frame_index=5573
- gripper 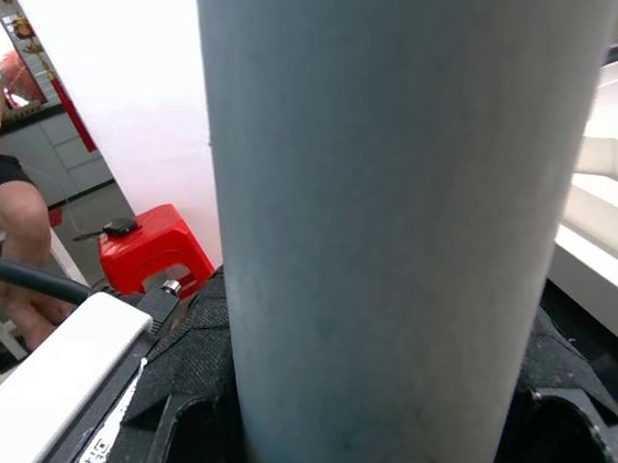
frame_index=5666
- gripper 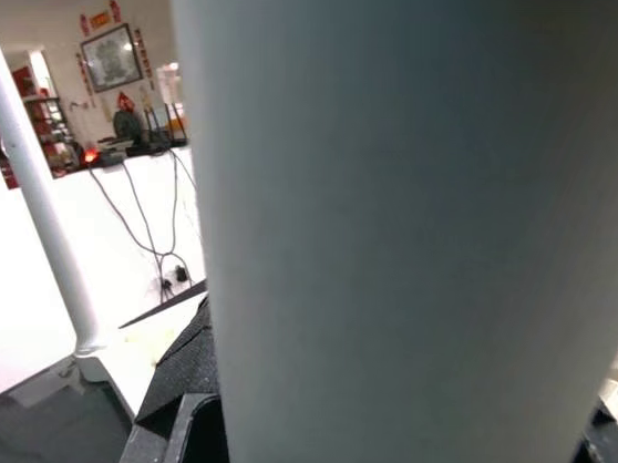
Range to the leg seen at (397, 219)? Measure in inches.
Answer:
1.8 in
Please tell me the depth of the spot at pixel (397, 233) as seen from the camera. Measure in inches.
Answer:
1.8 in
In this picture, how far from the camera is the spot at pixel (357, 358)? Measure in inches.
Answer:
2.1 in
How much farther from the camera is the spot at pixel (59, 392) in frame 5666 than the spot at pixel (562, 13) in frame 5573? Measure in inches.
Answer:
16.7 in
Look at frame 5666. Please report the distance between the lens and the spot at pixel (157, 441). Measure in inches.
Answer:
2.6 in
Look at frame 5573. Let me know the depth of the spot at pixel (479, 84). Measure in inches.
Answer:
1.7 in
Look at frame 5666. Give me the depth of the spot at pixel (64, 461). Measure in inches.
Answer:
14.9 in
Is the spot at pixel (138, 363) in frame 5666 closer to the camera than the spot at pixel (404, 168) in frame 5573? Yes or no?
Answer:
No
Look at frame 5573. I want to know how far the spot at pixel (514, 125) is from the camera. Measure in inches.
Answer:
1.8 in
